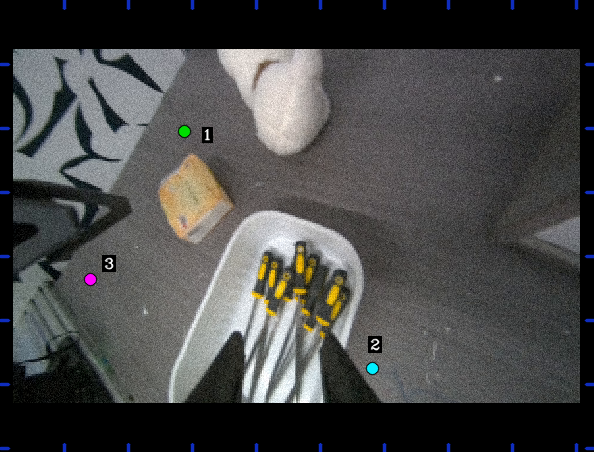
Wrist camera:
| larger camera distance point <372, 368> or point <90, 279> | Point <90, 279>. |
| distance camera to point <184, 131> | 48 cm. |
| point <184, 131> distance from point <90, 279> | 38 cm. |
